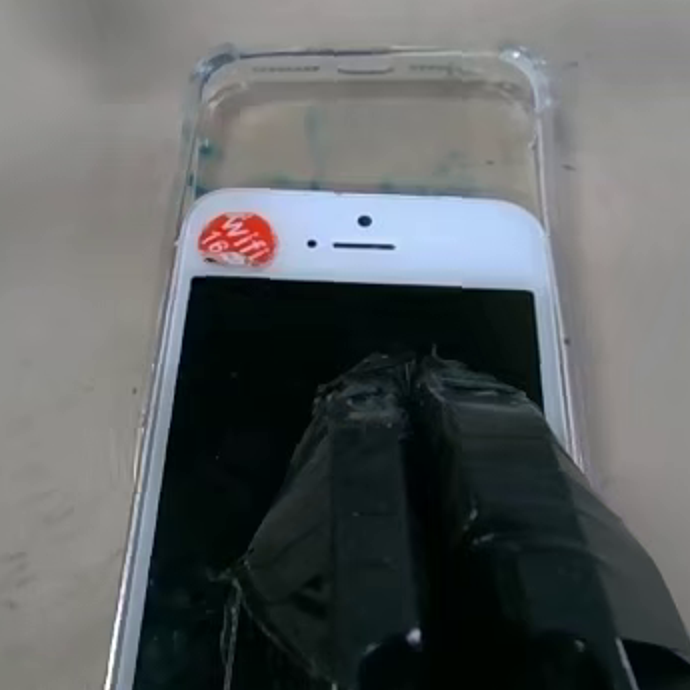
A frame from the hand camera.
the small round red sticker near (x=235, y=239) observed depth:
4.7 inches
the phone near (x=239, y=403) distance from lens:
4.3 inches
object length the small round red sticker near (x=235, y=239):
0.5 inches
